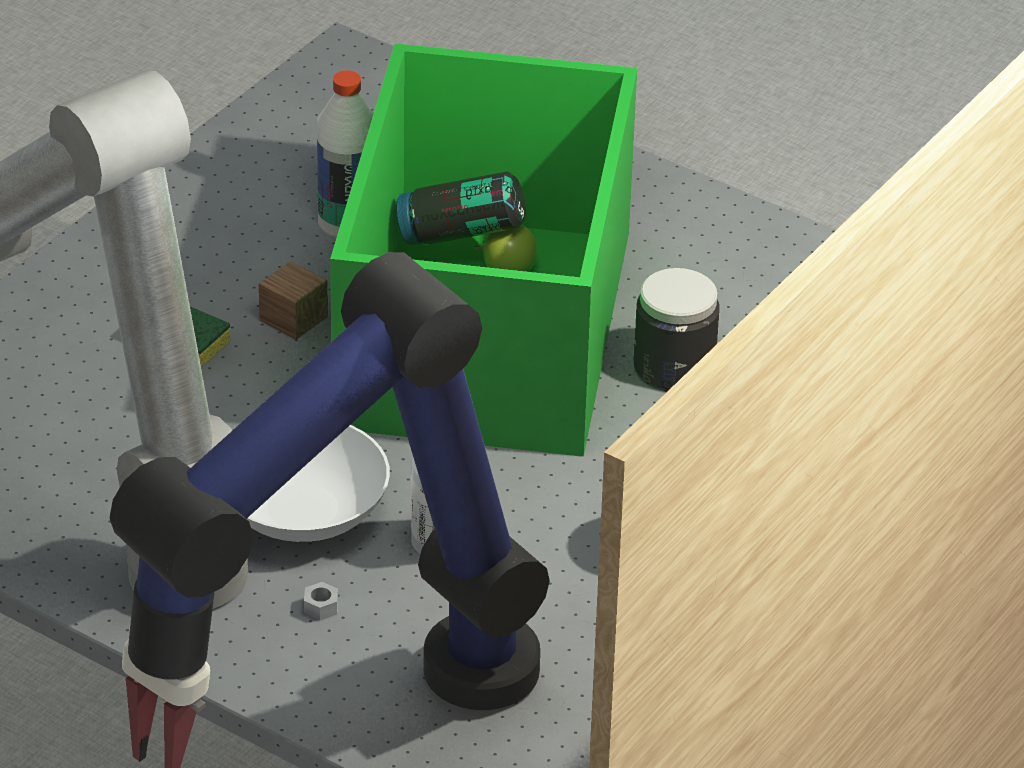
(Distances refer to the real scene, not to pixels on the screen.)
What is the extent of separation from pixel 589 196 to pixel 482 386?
1.224 ft

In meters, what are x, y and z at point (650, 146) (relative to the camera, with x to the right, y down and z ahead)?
(0.195, -0.334, 5.523)

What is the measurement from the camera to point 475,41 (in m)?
5.714

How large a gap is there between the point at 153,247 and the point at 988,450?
2.907ft

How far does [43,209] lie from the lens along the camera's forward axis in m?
3.623

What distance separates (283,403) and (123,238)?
34.5cm

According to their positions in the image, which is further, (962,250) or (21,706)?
(21,706)

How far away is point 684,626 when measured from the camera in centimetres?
342.1

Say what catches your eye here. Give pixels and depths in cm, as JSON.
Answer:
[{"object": "nut", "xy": [319, 595], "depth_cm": 381.7}, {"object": "bottle", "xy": [340, 147], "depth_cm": 419.3}]

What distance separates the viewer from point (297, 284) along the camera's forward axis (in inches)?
162.29

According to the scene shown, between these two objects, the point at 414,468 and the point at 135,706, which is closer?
the point at 135,706

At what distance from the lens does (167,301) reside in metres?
3.642

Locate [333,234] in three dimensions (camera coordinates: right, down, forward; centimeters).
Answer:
(-19.4, -16.3, 427.1)

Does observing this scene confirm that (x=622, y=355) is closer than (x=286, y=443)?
No

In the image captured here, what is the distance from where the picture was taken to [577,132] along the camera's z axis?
4.196 meters

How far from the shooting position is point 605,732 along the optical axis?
11.072 ft

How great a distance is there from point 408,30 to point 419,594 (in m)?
2.034

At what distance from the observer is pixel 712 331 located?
404.9 centimetres
